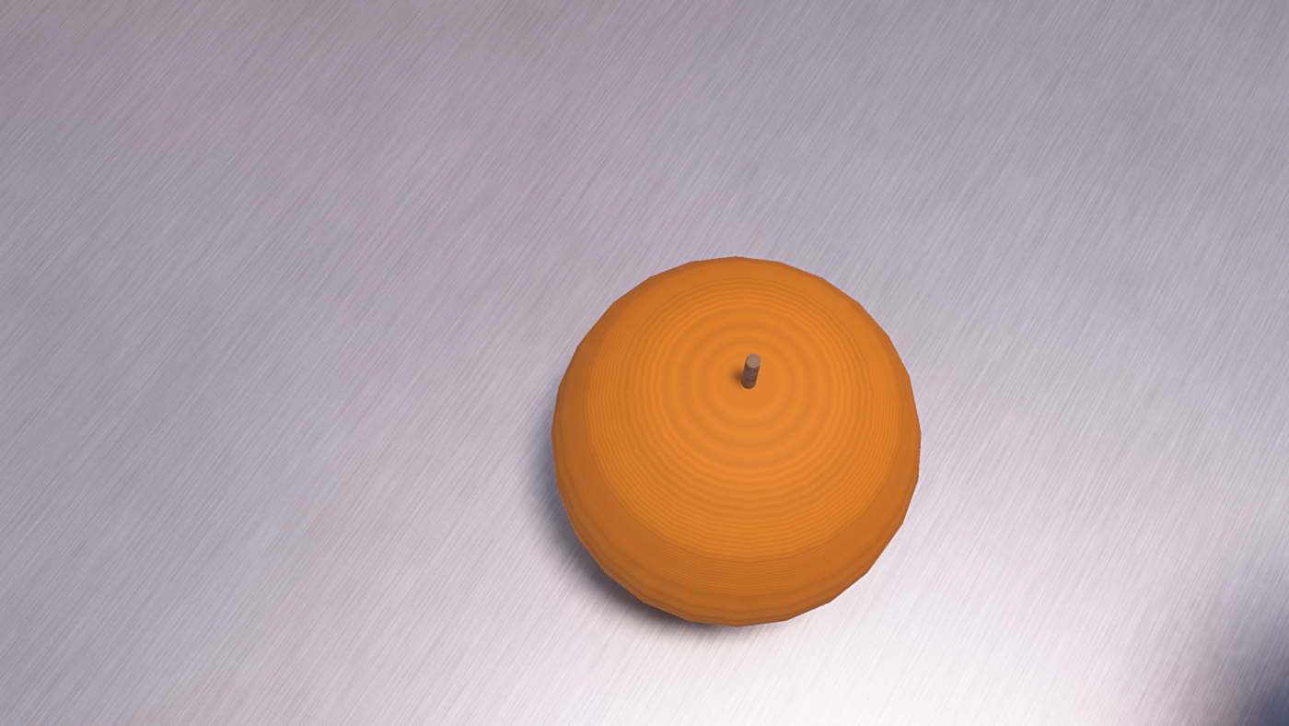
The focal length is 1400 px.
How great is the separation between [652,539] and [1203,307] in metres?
0.149

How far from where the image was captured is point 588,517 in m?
0.249

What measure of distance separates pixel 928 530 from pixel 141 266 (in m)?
0.182

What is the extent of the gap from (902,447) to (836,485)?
17mm

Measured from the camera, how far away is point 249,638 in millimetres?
284

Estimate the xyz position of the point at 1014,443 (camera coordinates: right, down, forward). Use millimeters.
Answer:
(79, 17, 301)

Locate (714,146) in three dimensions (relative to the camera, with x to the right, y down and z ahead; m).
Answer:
(0.016, -0.050, 0.326)

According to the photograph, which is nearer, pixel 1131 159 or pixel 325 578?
pixel 325 578

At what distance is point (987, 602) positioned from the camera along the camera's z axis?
288 mm

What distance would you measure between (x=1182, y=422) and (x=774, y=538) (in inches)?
4.60

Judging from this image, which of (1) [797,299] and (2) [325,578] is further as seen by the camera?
(2) [325,578]

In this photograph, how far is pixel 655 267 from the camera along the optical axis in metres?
0.314

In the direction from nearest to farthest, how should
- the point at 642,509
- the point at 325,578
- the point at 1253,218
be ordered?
the point at 642,509 → the point at 325,578 → the point at 1253,218

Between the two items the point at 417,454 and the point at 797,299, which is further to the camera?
the point at 417,454

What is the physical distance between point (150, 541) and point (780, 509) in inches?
5.43

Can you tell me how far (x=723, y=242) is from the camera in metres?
0.317

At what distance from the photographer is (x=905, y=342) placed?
30.9cm

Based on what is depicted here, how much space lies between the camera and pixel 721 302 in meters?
0.245

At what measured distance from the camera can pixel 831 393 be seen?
0.238 metres

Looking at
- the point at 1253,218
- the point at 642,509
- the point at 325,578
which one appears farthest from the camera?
the point at 1253,218

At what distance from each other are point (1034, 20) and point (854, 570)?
0.160 meters

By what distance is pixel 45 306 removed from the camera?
0.309 m

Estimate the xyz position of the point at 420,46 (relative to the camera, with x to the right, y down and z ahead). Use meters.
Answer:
(-0.054, -0.075, 0.334)
